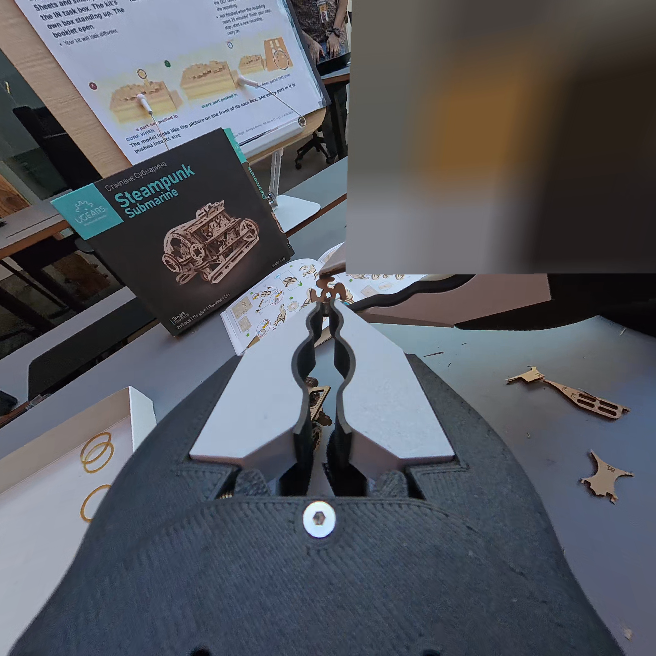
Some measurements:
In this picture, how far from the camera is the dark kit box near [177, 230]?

31.6 cm

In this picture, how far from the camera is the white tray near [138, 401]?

26.8 cm

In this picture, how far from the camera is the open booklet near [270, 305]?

33.7 cm

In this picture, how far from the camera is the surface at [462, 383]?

22.6 cm

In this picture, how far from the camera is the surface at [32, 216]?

137.9 cm

